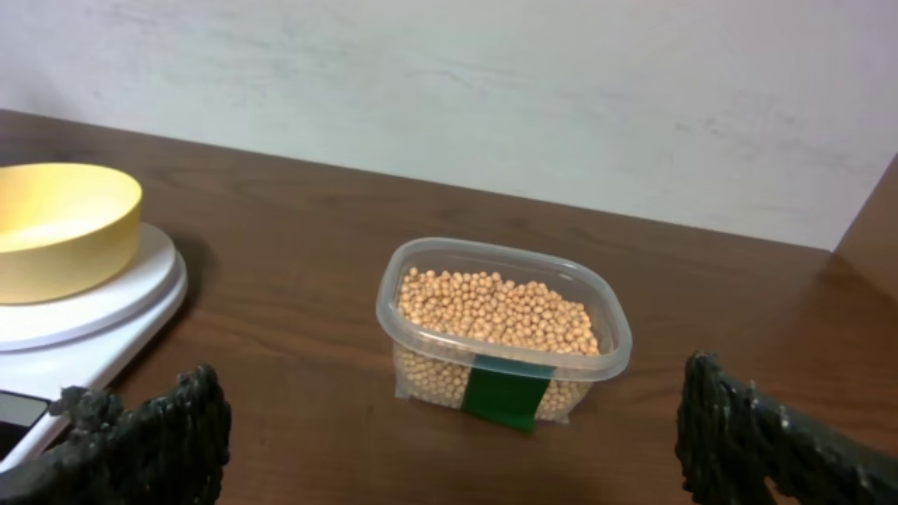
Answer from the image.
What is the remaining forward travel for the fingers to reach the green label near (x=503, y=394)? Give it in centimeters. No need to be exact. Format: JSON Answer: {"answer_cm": 14}
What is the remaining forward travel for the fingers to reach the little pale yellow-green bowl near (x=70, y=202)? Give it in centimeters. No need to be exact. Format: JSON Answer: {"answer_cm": 23}
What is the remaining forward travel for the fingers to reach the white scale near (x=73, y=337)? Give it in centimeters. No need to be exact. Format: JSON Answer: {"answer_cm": 15}
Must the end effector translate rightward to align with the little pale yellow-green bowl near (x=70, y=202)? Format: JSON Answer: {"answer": false}
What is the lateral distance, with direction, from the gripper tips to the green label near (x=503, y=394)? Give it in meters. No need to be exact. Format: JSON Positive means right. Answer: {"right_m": 0.03}
